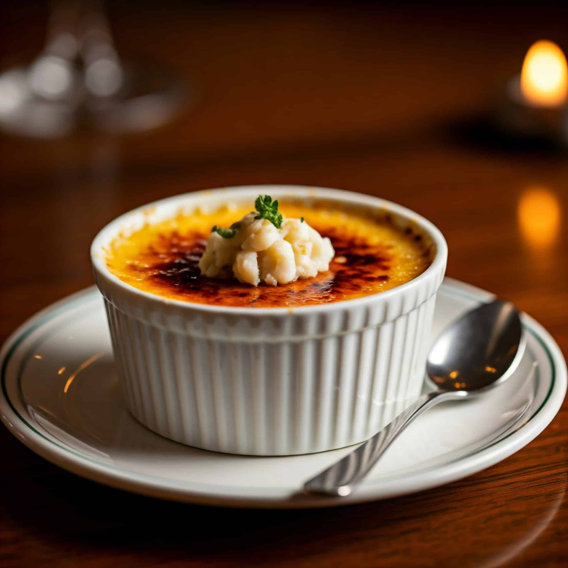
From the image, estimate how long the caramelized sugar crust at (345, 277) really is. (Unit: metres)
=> Around 0.090 meters.
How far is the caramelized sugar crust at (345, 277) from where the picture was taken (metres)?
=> Around 0.316 meters.
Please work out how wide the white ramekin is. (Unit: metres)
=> Around 0.079 meters.
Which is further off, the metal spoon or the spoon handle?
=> The metal spoon.
